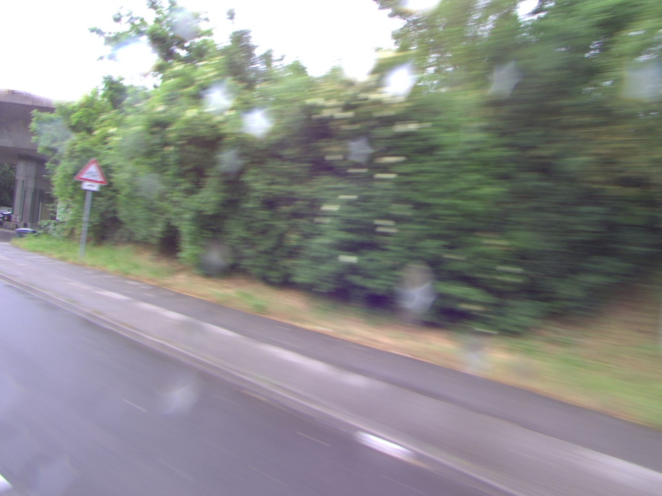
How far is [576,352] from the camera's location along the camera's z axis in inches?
230

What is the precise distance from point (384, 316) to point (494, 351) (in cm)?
206

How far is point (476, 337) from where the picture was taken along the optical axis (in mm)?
6561

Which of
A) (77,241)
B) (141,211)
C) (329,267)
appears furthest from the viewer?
(77,241)

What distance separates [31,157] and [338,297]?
133ft

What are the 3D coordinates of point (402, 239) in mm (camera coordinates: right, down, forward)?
(1138, -127, 6479)

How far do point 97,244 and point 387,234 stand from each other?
13.9 m

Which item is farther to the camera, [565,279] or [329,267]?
[329,267]

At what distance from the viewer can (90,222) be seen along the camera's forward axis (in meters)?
15.8

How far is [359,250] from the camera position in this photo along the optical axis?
737 centimetres

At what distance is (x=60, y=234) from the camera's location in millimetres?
21314

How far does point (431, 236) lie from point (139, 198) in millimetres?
9514

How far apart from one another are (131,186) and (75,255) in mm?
2830

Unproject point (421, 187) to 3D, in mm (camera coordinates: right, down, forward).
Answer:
(1369, -882, 6122)

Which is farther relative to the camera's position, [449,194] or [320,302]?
[320,302]

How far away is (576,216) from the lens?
5.89 metres

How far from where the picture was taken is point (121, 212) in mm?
14055

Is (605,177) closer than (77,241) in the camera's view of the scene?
Yes

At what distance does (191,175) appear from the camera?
9.73 m

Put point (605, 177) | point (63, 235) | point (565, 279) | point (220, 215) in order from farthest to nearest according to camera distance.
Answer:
point (63, 235) → point (220, 215) → point (565, 279) → point (605, 177)

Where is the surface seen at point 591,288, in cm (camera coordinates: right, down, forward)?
(403, 60, 621)

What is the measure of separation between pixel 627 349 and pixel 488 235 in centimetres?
251

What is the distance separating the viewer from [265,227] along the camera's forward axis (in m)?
9.36
